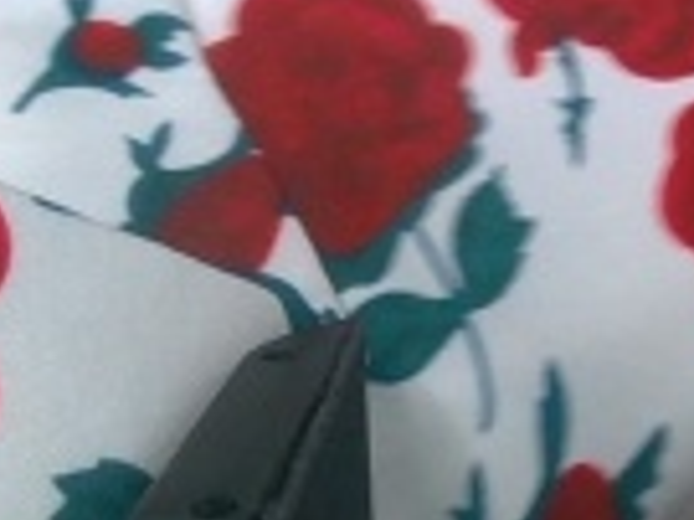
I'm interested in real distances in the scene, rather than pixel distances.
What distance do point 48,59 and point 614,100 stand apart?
7.4 cm

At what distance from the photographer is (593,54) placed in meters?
0.148

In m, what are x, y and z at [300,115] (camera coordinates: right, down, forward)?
(-0.005, -0.019, 0.150)

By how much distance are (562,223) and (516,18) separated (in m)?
0.030

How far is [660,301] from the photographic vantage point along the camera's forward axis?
0.136 m

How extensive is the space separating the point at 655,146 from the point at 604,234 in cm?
1.4

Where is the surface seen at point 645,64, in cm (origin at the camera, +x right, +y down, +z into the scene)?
(4.0, -2.6, 14.7)

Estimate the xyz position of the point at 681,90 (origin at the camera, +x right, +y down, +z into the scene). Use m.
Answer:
(0.045, -0.023, 0.145)

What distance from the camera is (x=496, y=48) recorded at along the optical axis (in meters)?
0.150

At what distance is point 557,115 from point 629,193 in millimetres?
14

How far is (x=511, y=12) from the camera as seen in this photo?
0.152m

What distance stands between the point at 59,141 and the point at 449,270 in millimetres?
53

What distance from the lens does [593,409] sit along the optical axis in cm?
13.3

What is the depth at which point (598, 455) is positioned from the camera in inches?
5.23

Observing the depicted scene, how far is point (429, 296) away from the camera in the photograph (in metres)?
0.137

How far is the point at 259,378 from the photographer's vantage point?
9.4 centimetres

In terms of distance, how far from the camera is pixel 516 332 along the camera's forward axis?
0.136 metres

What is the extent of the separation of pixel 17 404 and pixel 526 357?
5.9 centimetres
